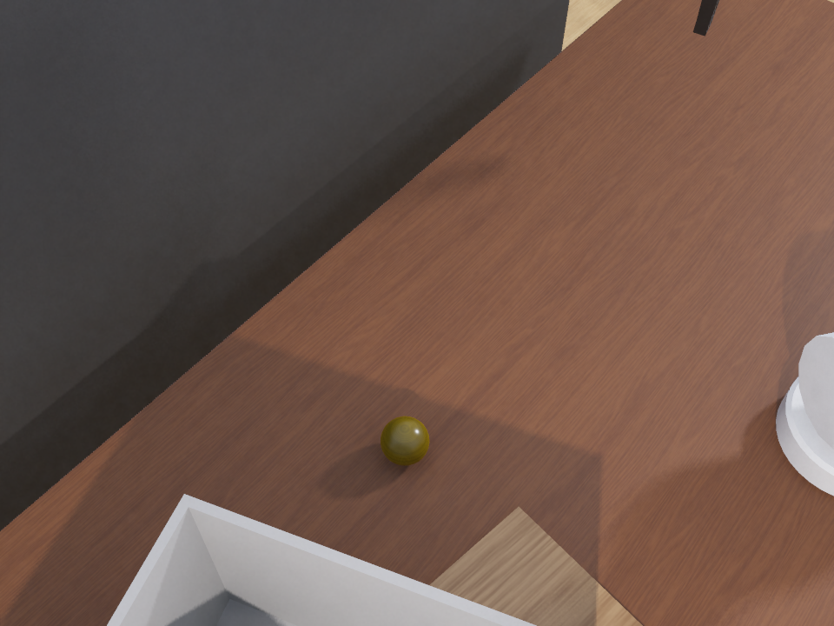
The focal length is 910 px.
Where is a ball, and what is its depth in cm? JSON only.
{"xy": [405, 441], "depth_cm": 76.8}
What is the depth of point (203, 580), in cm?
65.3
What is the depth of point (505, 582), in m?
0.732
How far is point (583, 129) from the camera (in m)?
1.067
